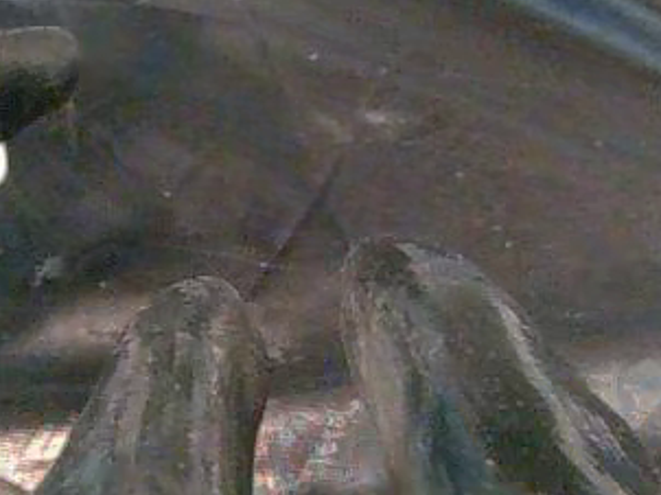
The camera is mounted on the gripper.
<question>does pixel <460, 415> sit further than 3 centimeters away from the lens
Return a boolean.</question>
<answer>true</answer>
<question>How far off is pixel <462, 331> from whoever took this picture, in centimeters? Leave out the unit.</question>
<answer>7.5</answer>
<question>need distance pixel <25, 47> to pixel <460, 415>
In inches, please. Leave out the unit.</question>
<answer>5.4</answer>
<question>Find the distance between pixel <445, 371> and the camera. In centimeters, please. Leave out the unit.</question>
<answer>7.2</answer>
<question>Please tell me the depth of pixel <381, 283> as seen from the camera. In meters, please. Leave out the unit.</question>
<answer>0.089</answer>
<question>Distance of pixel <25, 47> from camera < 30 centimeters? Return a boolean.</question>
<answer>true</answer>
